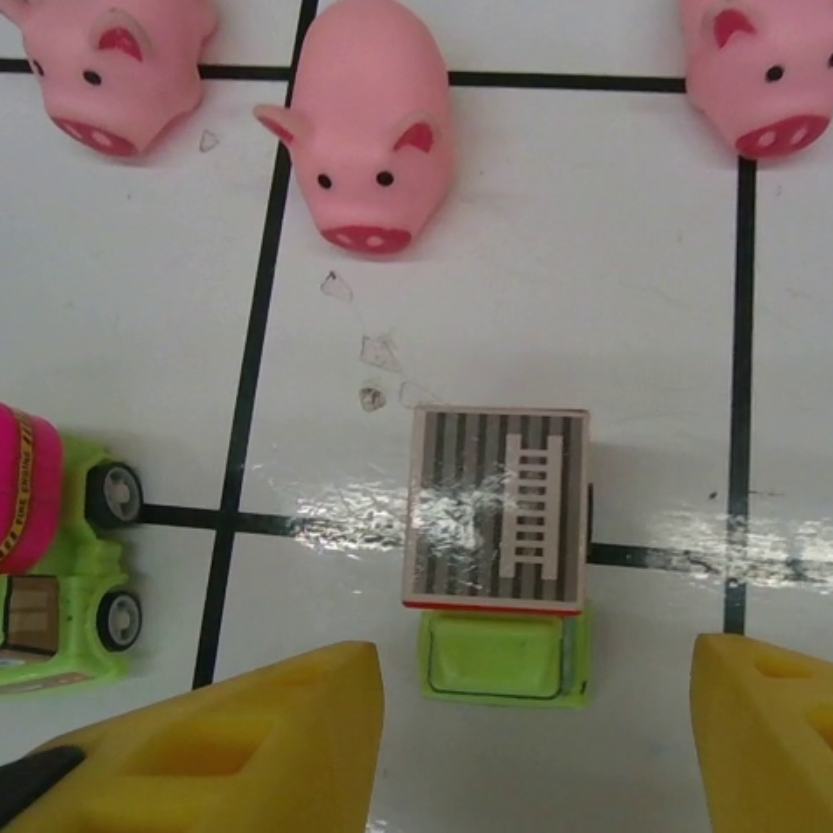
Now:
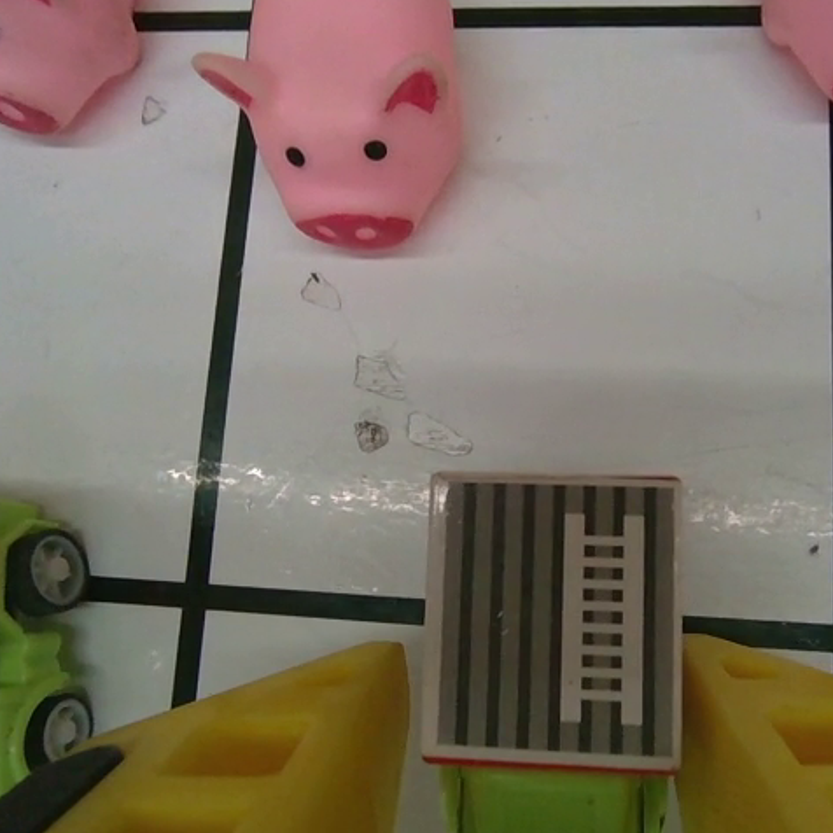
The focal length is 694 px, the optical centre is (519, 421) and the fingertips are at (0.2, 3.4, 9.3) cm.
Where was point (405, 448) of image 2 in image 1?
[397, 410]
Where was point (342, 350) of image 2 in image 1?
[351, 332]
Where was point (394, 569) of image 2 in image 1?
[384, 501]
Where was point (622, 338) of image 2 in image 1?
[569, 328]
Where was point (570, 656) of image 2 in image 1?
[508, 532]
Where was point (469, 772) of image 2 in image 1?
[436, 624]
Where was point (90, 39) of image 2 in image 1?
[168, 86]
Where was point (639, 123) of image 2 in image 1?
[590, 165]
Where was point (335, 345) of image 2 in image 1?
[346, 328]
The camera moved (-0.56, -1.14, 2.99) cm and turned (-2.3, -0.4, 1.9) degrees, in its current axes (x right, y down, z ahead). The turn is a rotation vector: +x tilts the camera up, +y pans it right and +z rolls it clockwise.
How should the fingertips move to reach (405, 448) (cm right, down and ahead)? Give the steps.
In image 1: (397, 410)
Lens distortion: small
With the camera's turn undone = (397, 410) rotated by (2.3, 0.4, -1.9) degrees = (401, 386)
Disparity in y = 386 − 448 = -62 px
Pixels from centre = 386 − 421 = -35 px
Depth = (focal length × move down − pixels from centre × move ahead) ÷ disparity = (694 × (-1.14) − (-35) × 2.99) ÷ (-62) = (-791.16 − (-104.65)) ÷ (-62) = -686.51 ÷ (-62) = 11.1 cm
Right of the camera = (x − centre x) × depth ÷ focal length = (405 − 519) × 11.1 ÷ 694 = -1.8 cm
Down from the camera = (y − centre y) × depth ÷ focal length = (448 − 421) × 11.1 ÷ 694 = 0.4 cm
From the fingertips = (right, down, depth) − fingertips = (-1.8, 0.4, 11.1) − (0.2, 3.4, 9.3) = (-2.0, -3.0, 1.8) cm
Is that point where the fingertips would close? no
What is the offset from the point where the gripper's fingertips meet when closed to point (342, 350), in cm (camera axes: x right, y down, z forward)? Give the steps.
In image 1: (351, 332)
Lens distortion: small
With the camera's turn undone = (351, 332) rotated by (2.3, 0.4, -1.9) degrees = (352, 309)
Disparity in y = 309 − 350 = -41 px
Pixels from centre = 309 − 421 = -112 px
Depth = (focal length × move down − pixels from centre × move ahead) ÷ disparity = (694 × (-1.14) − (-112) × 2.99) ÷ (-41) = (-791.16 − (-334.88)) ÷ (-41) = -456.28 ÷ (-41) = 11.1 cm
Right of the camera = (x − centre x) × depth ÷ focal length = (342 − 519) × 11.1 ÷ 694 = -2.8 cm
Down from the camera = (y − centre y) × depth ÷ focal length = (350 − 421) × 11.1 ÷ 694 = -1.1 cm
From the fingertips = (right, down, depth) − fingertips = (-2.8, -1.1, 11.1) − (0.2, 3.4, 9.3) = (-3.0, -4.5, 1.8) cm
Is that point where the fingertips would close? no
